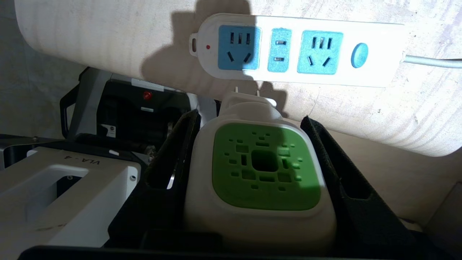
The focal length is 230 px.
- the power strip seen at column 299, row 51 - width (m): 0.049
